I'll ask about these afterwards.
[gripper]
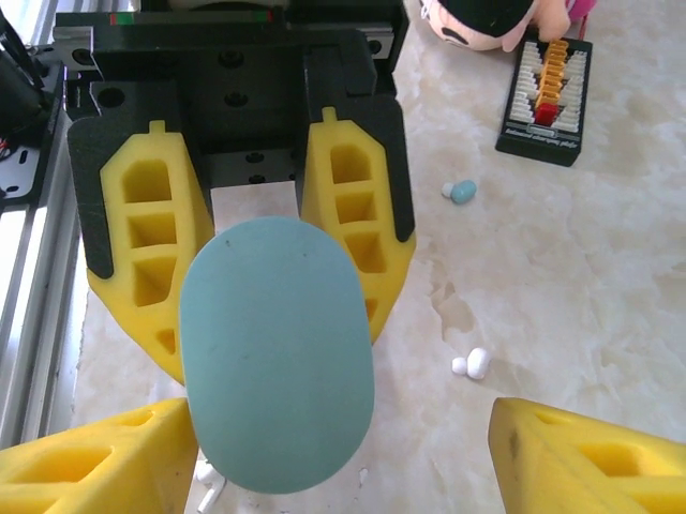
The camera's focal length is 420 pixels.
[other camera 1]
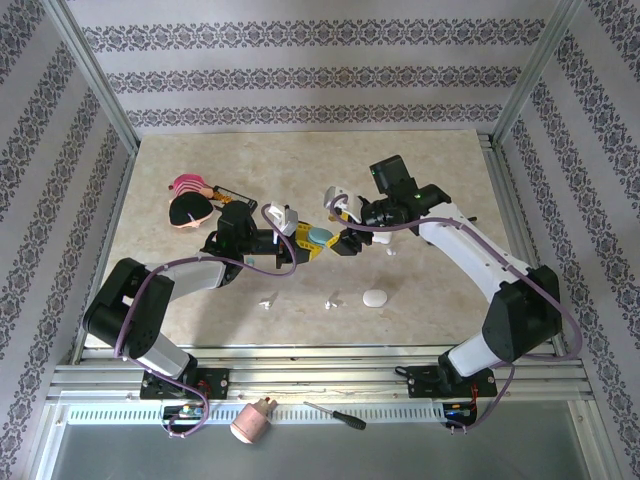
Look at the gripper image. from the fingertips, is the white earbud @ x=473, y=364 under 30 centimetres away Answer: yes
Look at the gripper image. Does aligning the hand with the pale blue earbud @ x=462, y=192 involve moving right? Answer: yes
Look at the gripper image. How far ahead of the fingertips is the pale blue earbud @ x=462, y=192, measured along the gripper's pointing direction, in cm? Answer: 26.2 centimetres
